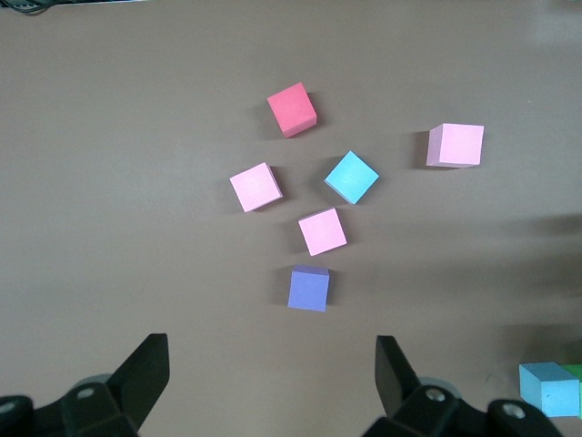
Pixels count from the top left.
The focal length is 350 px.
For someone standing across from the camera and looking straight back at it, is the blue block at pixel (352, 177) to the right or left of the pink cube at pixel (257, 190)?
left
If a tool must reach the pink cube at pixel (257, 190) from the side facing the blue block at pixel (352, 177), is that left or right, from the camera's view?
right
